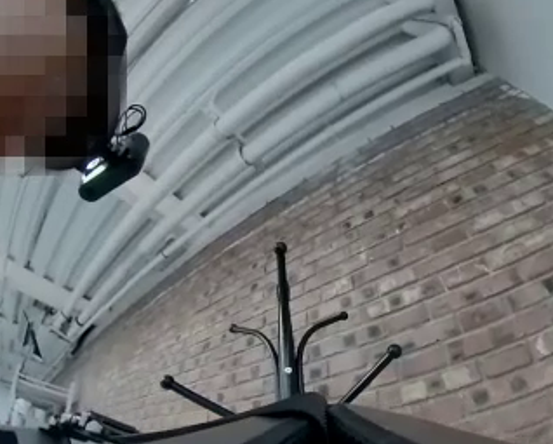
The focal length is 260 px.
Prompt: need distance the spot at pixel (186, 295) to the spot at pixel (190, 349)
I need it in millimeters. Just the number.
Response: 376

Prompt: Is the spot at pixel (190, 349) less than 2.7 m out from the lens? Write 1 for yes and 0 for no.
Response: 1

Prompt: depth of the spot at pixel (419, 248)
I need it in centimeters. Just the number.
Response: 67.1

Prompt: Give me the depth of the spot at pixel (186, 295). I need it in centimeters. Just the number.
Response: 144.2

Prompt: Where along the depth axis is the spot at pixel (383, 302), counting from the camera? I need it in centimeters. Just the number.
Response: 64.6

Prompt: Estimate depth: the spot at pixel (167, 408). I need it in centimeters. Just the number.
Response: 99.4

